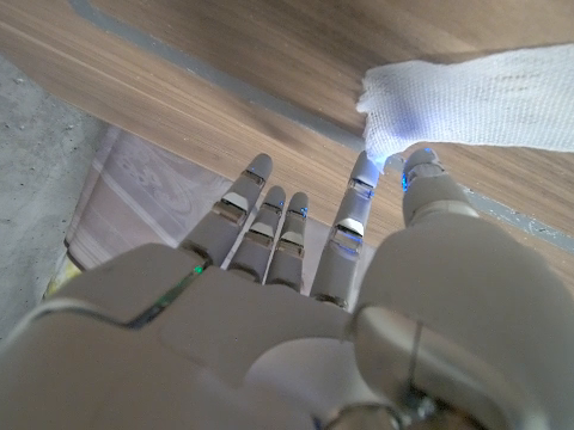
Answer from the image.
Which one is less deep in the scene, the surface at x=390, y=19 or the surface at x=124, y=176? The surface at x=390, y=19 and the surface at x=124, y=176 differ in depth, and the closer of them is the surface at x=390, y=19.
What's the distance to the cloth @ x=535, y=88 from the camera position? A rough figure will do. The z-distance from the camera to the cloth @ x=535, y=88 is 10 centimeters.
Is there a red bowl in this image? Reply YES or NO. NO
